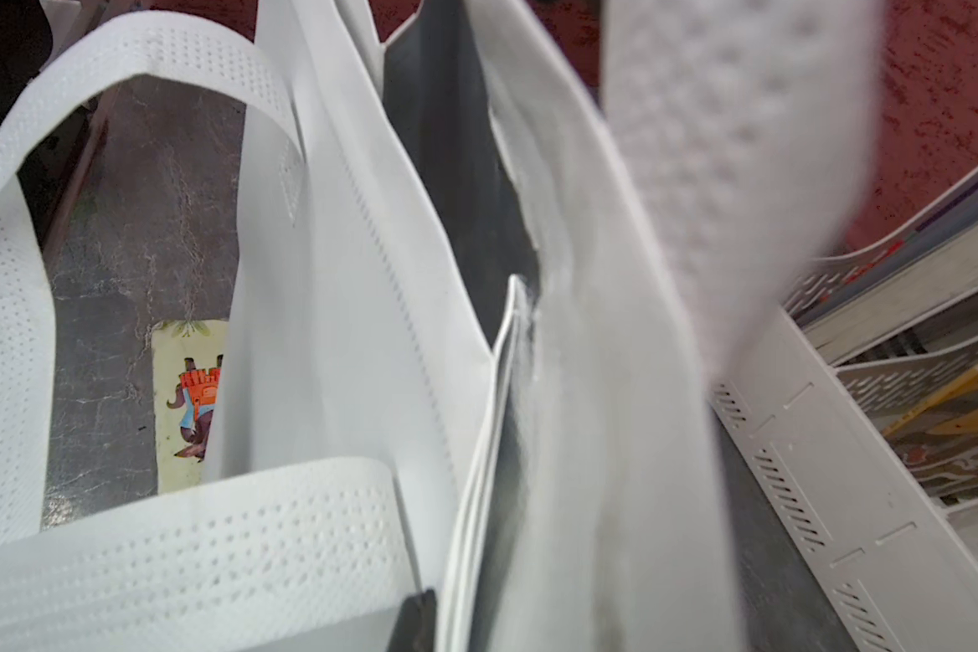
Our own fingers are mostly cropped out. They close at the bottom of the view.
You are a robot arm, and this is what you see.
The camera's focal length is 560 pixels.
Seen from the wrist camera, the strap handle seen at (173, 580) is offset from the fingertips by 4.1 cm to the left.
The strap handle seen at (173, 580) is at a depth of 8.7 cm.
